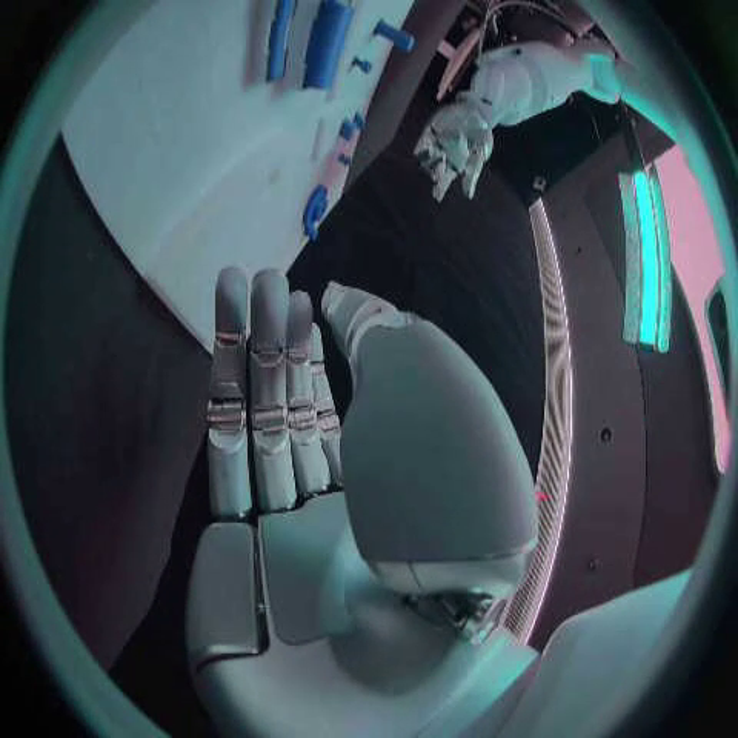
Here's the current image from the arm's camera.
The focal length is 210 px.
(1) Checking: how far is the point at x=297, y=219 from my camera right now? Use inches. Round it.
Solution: 11 inches
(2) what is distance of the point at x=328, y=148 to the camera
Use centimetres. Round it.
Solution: 24 centimetres
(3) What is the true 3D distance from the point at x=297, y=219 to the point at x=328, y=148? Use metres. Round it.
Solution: 0.10 metres
